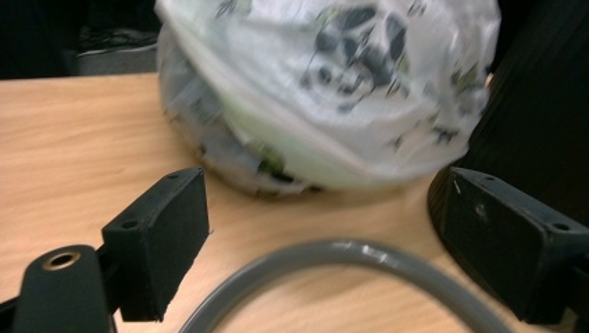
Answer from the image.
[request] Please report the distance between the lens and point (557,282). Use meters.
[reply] About 0.063 m.
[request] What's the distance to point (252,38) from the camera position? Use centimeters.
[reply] It's 18.3 cm away.
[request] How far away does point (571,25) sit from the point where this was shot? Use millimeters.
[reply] About 164 mm from the camera.
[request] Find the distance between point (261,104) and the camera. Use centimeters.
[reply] Depth: 18.6 cm.
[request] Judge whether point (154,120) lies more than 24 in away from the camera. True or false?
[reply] False.
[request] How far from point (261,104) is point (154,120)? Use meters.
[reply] Somewhere around 0.211 m.
